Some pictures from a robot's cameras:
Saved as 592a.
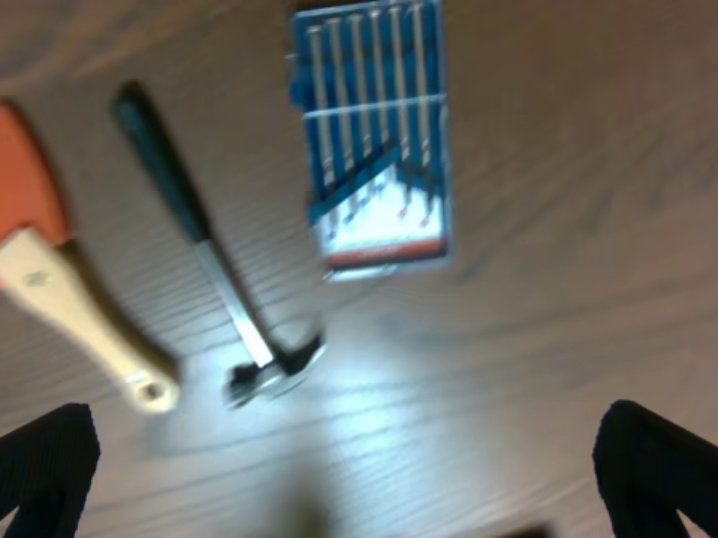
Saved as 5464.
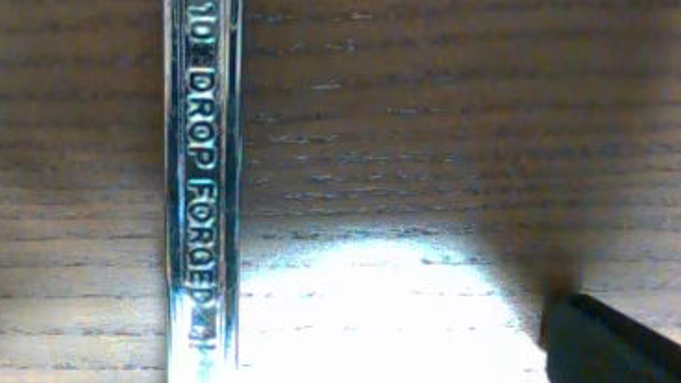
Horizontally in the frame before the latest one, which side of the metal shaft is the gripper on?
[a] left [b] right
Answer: [b]
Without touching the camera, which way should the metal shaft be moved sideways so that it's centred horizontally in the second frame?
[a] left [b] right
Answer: [b]
